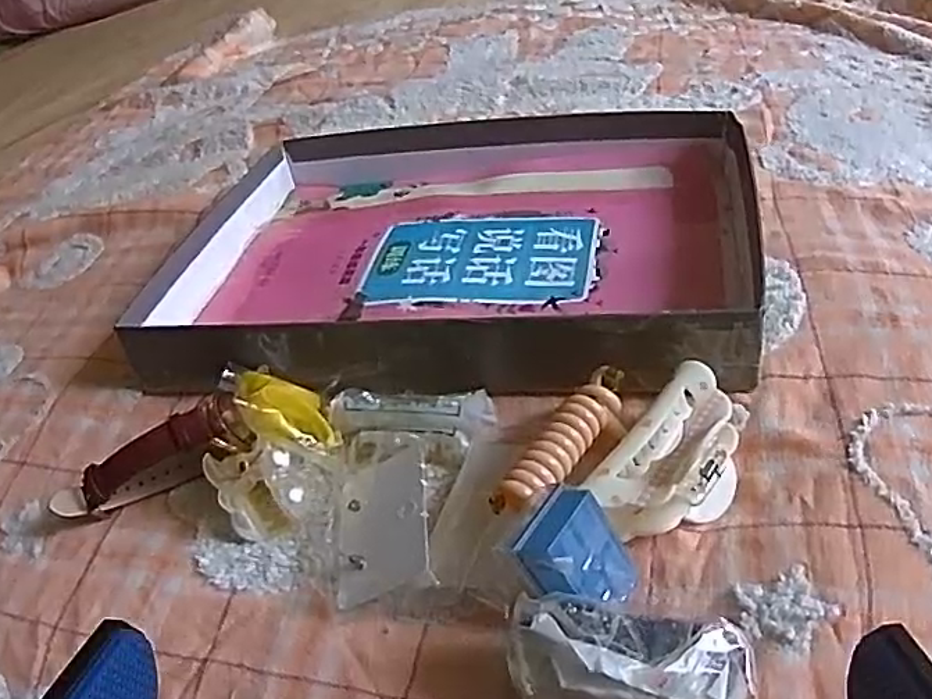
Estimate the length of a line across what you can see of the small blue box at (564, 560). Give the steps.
True size ≈ 3.3 cm
Endpoints: (530, 583), (612, 530)
Size in the image = √((612 - 530)² + (583 - 530)²) = 98 px
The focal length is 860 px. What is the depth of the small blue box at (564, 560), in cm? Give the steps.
Distance = focal length · true size / size in the image = 860 · 3.3 / 98 = 29.0 cm
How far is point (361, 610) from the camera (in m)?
0.29
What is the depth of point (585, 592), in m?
0.27
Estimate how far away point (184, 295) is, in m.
0.44
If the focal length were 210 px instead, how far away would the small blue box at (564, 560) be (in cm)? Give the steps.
Distance = focal length · true size / size in the image = 210 · 3.3 / 98 = 7.1 cm
